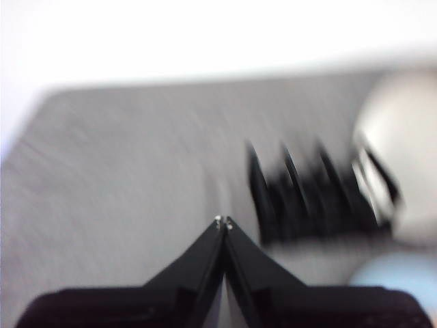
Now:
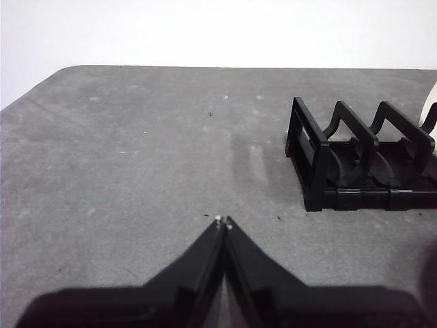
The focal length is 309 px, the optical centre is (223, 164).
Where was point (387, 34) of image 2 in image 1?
[346, 37]
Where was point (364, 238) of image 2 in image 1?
[299, 266]
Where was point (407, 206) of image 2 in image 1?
[336, 234]
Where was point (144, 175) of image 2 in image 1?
[131, 220]
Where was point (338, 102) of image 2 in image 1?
[284, 147]
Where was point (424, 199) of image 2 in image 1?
[348, 228]
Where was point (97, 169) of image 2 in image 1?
[92, 218]
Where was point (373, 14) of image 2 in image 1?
[332, 20]
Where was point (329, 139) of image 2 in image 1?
[284, 165]
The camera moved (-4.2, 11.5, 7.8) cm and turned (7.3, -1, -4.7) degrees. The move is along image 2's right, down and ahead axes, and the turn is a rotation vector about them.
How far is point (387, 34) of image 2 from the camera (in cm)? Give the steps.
In image 1: (346, 37)
Lens distortion: small
Corrected for the turn = (346, 37) rotated by (-7.3, 1, 4.7) degrees = (355, 90)
Parallax in y = 90 - 34 = 56 px
Pixels from centre = 90 - 164 = -74 px
Depth = (focal length * move down - pixels from centre * move ahead) / parallax = (309 * 11.5 - (-74) * 7.8) / 56 = (3553.5 - (-577.2)) / 56 = 4130.7 / 56 = 73.8 cm
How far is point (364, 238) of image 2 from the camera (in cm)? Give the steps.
In image 1: (299, 266)
Lens distortion: small
Corrected for the turn = (299, 266) rotated by (-7.3, 1, 4.7) degrees = (298, 319)
Parallax in y = 319 - 238 = 81 px
Pixels from centre = 319 - 164 = 155 px
Depth = (focal length * move down - pixels from centre * move ahead) / parallax = (309 * 11.5 - 155 * 7.8) / 81 = (3553.5 - 1209) / 81 = 2344.5 / 81 = 28.9 cm
